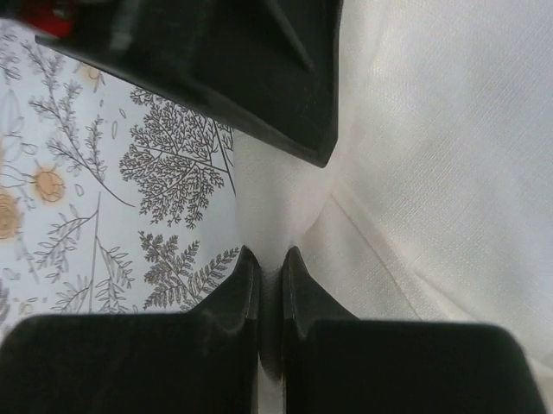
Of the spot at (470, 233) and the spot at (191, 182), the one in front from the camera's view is the spot at (470, 233).
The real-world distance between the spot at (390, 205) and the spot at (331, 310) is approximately 3.1 inches.
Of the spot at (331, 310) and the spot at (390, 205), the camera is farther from the spot at (390, 205).
